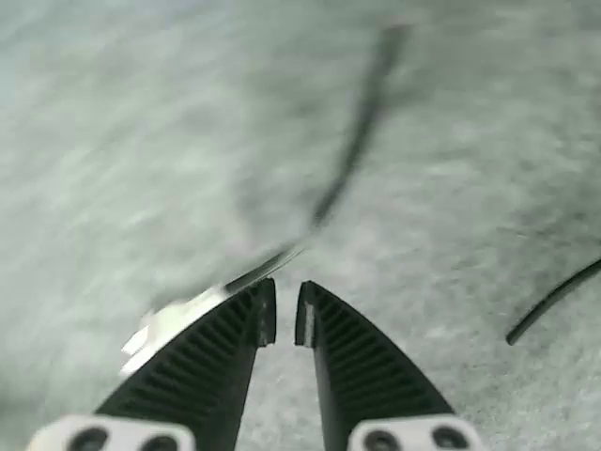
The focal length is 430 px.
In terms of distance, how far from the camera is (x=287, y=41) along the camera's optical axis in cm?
13.6

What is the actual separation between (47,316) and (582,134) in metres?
0.24

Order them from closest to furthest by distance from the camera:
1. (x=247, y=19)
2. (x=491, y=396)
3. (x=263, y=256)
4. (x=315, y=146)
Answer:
1. (x=247, y=19)
2. (x=315, y=146)
3. (x=263, y=256)
4. (x=491, y=396)

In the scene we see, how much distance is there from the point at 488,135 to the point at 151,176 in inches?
4.88

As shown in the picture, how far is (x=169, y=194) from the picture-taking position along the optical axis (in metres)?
0.17

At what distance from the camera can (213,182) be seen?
163mm

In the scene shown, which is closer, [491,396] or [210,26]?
[210,26]

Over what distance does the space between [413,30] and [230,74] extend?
60 millimetres

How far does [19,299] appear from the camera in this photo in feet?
0.65

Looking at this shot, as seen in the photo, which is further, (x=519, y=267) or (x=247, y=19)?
(x=519, y=267)

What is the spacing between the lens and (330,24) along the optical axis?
13.3cm

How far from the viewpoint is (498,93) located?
143mm

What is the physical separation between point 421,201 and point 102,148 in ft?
0.40

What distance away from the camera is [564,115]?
146 millimetres

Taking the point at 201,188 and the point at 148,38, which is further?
the point at 201,188

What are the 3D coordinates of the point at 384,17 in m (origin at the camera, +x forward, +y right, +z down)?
(0.132, 0.027, -0.063)

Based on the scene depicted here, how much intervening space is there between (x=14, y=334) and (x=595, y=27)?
27.1 centimetres

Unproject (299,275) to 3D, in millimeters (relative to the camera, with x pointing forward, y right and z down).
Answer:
(187, 1, 24)

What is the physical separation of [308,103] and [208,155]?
42 millimetres

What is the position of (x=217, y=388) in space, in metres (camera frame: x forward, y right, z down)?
(0.088, -0.016, 0.034)

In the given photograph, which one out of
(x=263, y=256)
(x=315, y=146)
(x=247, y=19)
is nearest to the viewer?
(x=247, y=19)

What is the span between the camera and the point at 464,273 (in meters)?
0.18

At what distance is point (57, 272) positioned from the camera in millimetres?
189
